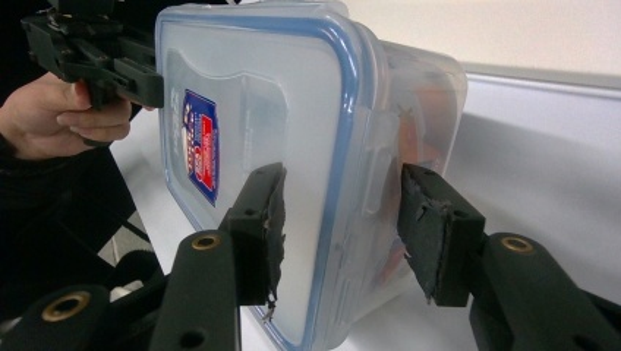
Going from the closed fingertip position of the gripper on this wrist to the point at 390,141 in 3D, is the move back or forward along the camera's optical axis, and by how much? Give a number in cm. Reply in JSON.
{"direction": "back", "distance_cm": 2.6}

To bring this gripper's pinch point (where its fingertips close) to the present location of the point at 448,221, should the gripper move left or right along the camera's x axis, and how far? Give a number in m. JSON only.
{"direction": "right", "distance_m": 0.023}

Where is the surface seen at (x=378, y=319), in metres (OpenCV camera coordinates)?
(0.035, 0.074, 0.162)

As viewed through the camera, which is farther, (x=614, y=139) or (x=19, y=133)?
(x=19, y=133)

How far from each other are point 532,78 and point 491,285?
0.165 metres

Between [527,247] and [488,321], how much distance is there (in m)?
0.018

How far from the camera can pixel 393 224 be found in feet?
0.356

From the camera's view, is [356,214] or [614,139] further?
[614,139]

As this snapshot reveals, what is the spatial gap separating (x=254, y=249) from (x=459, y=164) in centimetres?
14.9

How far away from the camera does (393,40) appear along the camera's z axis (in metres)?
0.251

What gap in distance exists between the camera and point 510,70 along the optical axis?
185mm

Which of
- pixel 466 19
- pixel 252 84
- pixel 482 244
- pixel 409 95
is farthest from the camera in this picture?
pixel 466 19

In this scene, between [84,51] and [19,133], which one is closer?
[84,51]

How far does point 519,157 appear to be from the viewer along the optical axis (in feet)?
0.543

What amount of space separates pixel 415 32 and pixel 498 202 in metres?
0.148

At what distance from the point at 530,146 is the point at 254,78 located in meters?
0.145

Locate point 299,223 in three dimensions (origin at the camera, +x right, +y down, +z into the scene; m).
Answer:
(-0.003, 0.015, 0.098)

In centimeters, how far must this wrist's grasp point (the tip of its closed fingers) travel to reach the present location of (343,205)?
2.5

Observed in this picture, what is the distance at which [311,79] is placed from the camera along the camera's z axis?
3.47 inches

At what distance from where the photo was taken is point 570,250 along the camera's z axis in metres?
0.134

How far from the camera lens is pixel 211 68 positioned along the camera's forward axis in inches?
6.40

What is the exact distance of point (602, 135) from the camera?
0.150 metres

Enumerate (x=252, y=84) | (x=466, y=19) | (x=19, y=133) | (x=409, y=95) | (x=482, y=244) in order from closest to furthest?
1. (x=482, y=244)
2. (x=409, y=95)
3. (x=252, y=84)
4. (x=466, y=19)
5. (x=19, y=133)

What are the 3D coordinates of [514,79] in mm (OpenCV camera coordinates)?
(121, -57, 187)

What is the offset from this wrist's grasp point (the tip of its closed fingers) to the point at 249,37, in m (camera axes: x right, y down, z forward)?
(-0.031, -0.057, 0.003)

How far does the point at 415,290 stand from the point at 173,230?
233 mm

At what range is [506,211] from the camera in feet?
0.510
